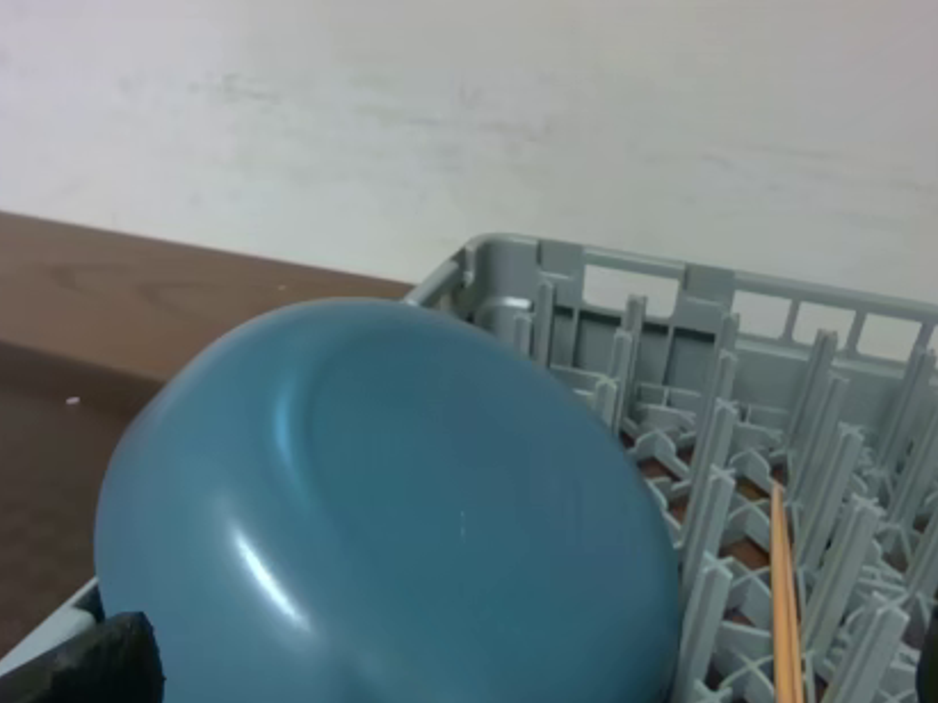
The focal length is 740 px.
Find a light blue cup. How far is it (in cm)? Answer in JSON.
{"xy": [379, 535], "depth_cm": 19.4}
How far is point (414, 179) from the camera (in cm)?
60.7
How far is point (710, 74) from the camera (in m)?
0.52
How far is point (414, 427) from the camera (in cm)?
22.8
